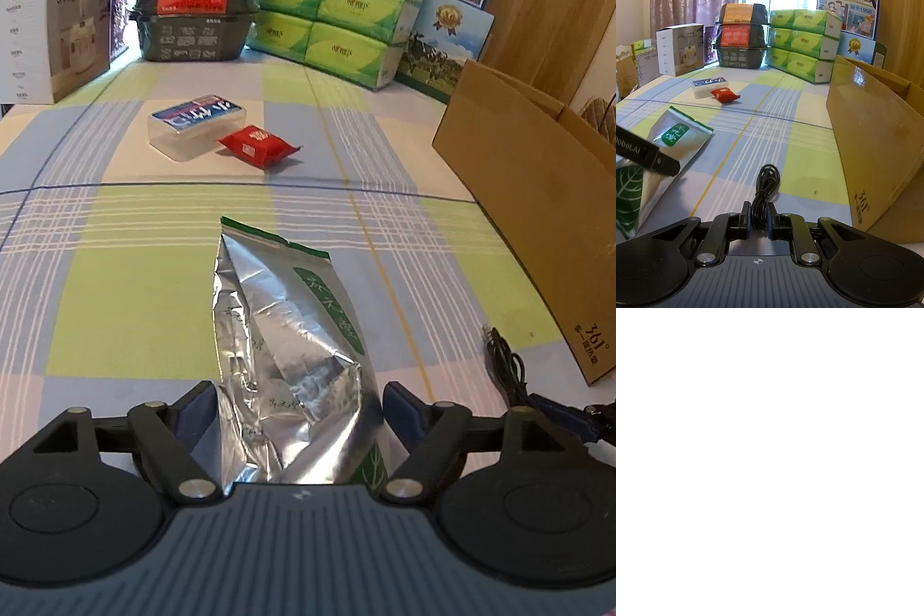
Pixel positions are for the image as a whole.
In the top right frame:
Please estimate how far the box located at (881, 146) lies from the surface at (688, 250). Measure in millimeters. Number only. 161
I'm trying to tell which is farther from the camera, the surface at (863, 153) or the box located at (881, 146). surface at (863, 153)
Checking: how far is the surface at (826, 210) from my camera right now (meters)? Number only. 0.182
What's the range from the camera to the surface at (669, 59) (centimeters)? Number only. 47.9
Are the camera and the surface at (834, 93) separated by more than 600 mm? no
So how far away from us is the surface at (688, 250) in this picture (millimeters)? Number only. 61
